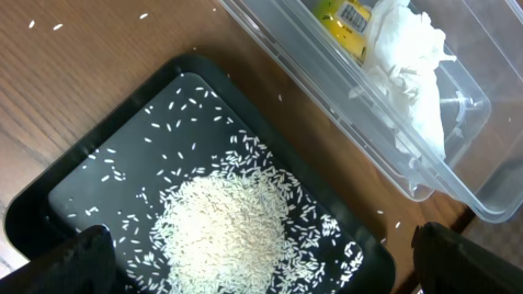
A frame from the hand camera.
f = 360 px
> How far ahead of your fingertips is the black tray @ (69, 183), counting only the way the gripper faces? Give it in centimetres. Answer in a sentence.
In the pointing direction, the distance still to close between the jaws and the black tray @ (69, 183) is 15.8 cm.
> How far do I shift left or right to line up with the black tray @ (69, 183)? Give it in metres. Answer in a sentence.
Lining my fingers up with the black tray @ (69, 183) takes a sideways move of 0.152 m left.
